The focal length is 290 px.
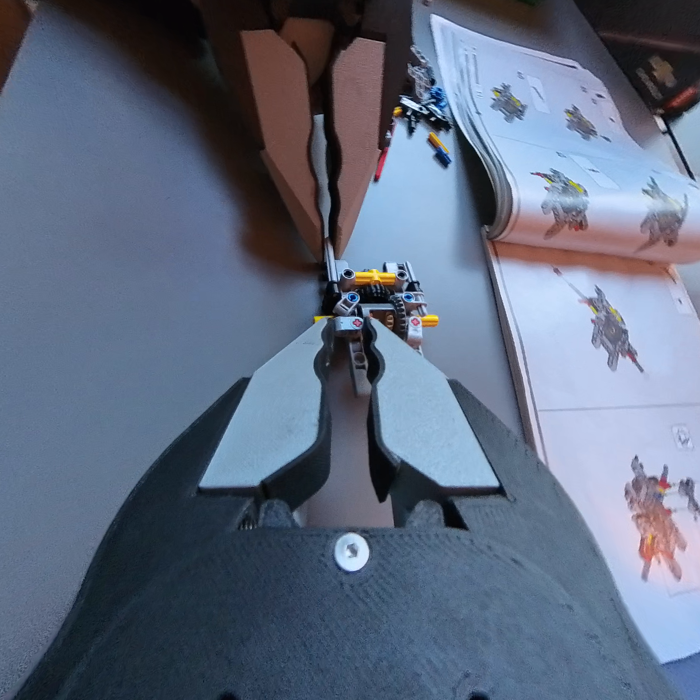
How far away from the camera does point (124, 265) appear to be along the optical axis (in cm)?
15.7

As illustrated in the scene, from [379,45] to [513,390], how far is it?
198 millimetres

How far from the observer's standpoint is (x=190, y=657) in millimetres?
39

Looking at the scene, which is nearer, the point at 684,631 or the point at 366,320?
the point at 366,320

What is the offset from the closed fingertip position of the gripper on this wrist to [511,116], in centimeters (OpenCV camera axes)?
(14.7, -19.8, 11.5)

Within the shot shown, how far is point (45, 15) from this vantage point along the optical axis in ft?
0.627

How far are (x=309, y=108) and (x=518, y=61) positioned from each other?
12.70 inches

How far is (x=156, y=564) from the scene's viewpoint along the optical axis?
51 mm

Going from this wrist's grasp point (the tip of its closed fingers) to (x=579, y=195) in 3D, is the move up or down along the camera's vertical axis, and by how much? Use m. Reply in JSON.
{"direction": "up", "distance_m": 0.095}

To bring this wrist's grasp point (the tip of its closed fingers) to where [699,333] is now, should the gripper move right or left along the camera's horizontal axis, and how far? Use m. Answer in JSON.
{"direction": "right", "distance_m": 0.288}

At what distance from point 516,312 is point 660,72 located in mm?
392

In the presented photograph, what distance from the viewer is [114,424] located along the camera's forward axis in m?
0.135

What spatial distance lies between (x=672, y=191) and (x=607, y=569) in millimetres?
322

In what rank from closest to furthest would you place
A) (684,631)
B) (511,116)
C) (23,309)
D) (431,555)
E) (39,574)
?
(431,555)
(39,574)
(23,309)
(684,631)
(511,116)

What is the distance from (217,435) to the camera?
0.247 ft

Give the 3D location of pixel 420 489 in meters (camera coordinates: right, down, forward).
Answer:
(0.016, 0.031, 0.065)

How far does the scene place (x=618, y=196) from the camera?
21.4 cm

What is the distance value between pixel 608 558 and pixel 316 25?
31.6 cm

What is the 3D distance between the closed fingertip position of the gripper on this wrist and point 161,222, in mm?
124

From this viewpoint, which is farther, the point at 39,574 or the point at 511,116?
the point at 511,116

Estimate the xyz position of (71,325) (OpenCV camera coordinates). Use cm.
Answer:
(-13.6, -1.2, 14.3)

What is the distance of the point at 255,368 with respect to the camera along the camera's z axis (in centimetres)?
15.7

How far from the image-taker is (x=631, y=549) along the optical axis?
171mm

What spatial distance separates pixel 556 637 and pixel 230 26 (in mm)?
204

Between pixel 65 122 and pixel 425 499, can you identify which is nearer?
pixel 425 499

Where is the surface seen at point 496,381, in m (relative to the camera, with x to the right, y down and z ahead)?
(0.095, 0.021, 0.190)

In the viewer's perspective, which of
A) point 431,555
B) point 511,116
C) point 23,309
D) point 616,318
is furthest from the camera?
point 511,116
